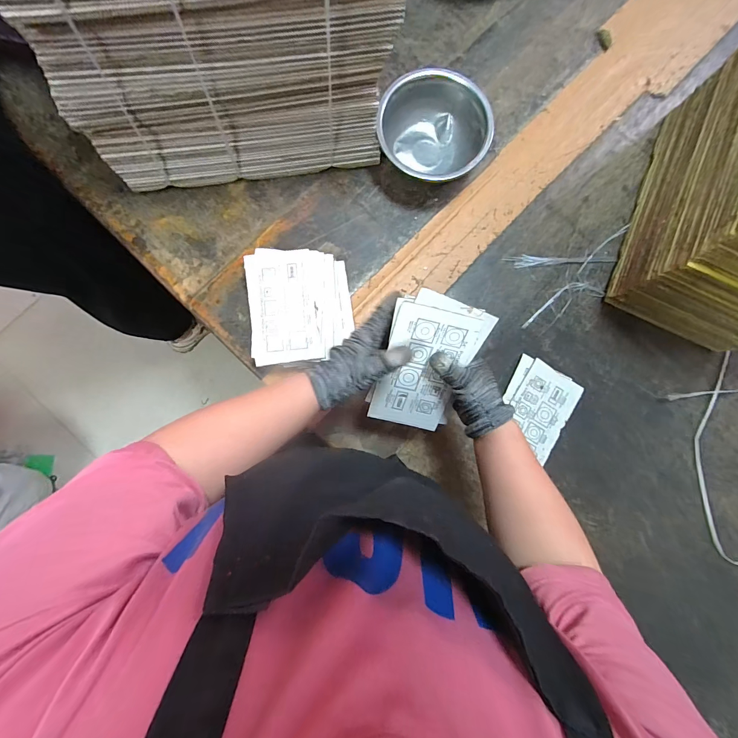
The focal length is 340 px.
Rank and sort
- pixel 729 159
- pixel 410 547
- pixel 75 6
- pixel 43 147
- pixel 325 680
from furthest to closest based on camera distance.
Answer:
pixel 43 147 > pixel 729 159 > pixel 75 6 > pixel 410 547 > pixel 325 680

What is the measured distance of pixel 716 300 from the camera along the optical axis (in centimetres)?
47.3

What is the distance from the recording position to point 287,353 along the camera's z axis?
1.596ft

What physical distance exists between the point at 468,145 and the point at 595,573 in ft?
2.04

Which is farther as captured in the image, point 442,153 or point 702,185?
point 442,153

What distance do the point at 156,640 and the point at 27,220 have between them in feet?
2.78

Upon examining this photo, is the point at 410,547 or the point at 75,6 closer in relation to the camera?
the point at 410,547

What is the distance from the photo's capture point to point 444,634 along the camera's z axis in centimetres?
18.4

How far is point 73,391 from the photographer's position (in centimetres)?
125.2

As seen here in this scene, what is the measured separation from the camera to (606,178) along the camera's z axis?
611mm

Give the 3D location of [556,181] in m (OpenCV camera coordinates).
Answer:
(0.334, -0.334, 0.600)

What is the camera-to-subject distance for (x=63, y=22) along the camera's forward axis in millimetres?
332

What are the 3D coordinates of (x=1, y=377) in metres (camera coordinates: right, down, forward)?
(-1.354, 0.032, 1.241)

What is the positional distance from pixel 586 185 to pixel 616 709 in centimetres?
71.4

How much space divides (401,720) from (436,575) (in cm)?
7.7

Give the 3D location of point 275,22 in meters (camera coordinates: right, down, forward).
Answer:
(-0.101, -0.374, 0.364)

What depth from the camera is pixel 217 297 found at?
0.53 meters

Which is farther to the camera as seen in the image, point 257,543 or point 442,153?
point 442,153

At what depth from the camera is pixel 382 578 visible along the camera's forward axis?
0.20 m

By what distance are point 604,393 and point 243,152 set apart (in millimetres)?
694

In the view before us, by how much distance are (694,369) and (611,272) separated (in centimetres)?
22.5

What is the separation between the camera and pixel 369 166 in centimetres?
56.7

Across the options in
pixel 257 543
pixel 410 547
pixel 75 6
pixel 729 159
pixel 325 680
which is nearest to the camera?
pixel 325 680
